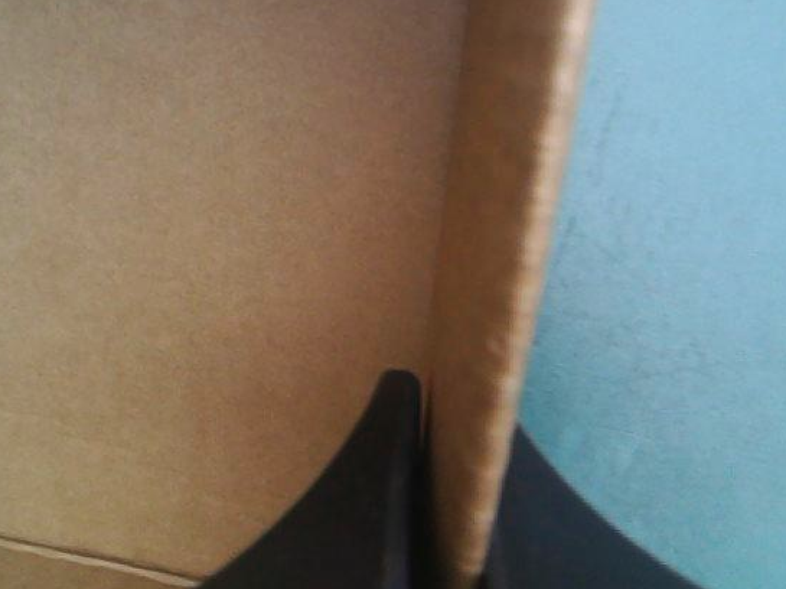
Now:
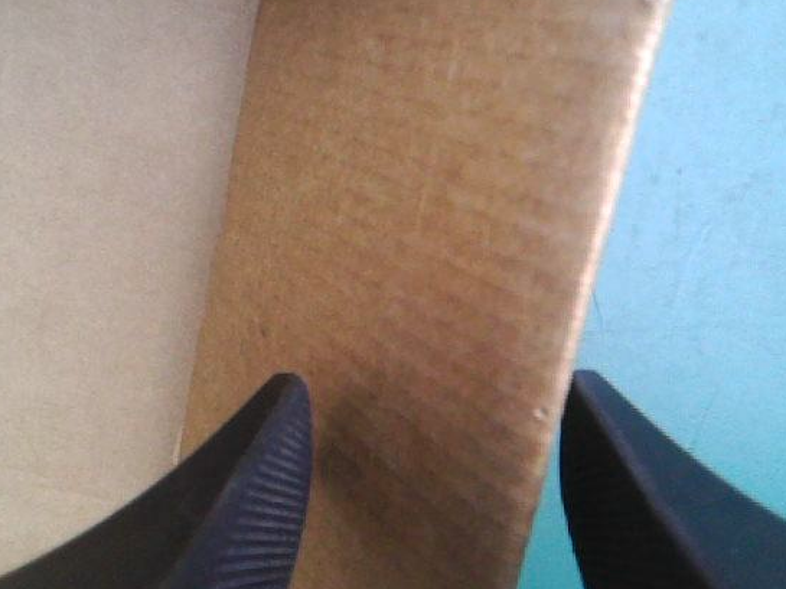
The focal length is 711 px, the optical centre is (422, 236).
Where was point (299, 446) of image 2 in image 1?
on the gripper
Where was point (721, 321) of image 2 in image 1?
out of view
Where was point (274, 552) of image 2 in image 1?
on the gripper
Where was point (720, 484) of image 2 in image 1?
on the gripper
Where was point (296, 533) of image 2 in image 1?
on the gripper
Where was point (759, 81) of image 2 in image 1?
out of view
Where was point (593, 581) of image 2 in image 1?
on the gripper
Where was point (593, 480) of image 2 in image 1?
on the gripper
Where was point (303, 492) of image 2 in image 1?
on the gripper
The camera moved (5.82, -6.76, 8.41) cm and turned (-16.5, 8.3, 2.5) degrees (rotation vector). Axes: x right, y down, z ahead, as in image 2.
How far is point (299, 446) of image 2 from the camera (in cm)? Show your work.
Match in image 1: it moves with the camera, so can't triangulate
Depth ~ 10.9 cm
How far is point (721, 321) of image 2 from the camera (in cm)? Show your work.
Match in image 1: out of view, so can't triangulate
Depth ~ 20.8 cm
